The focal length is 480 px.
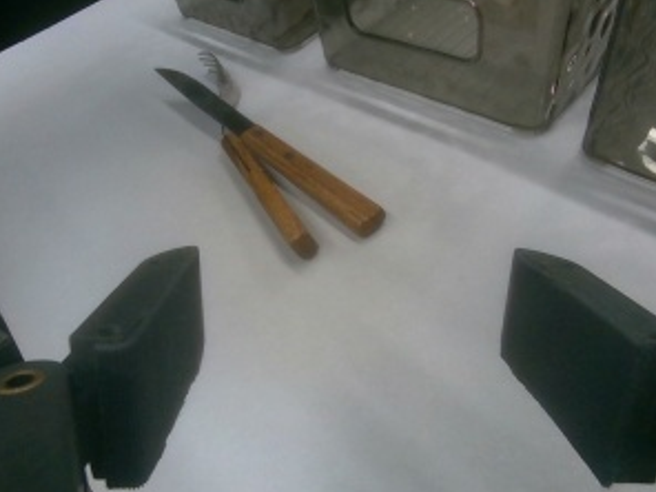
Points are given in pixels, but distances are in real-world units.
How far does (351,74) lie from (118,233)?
0.171m

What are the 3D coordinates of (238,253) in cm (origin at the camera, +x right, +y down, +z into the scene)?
(-4.3, 0.4, 22.8)

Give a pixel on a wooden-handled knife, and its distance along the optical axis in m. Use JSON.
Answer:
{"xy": [295, 169], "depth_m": 0.238}

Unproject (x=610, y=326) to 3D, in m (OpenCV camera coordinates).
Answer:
(0.041, 0.012, 0.072)

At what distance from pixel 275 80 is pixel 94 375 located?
0.936 feet

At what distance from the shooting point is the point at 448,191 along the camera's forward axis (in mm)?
227

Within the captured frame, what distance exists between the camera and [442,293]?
19.4cm

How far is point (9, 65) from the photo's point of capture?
423mm

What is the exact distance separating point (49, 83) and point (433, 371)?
382mm

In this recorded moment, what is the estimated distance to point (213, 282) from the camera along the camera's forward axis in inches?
8.64

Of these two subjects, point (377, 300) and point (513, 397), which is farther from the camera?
point (377, 300)

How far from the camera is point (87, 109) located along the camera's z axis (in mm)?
345

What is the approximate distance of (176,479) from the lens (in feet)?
0.544

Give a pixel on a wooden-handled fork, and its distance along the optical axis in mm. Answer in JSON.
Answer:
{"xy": [218, 78], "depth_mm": 330}

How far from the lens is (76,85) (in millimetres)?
371

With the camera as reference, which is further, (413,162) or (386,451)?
(413,162)

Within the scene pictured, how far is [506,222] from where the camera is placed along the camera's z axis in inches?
8.25

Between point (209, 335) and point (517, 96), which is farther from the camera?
point (517, 96)

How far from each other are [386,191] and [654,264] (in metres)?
0.112
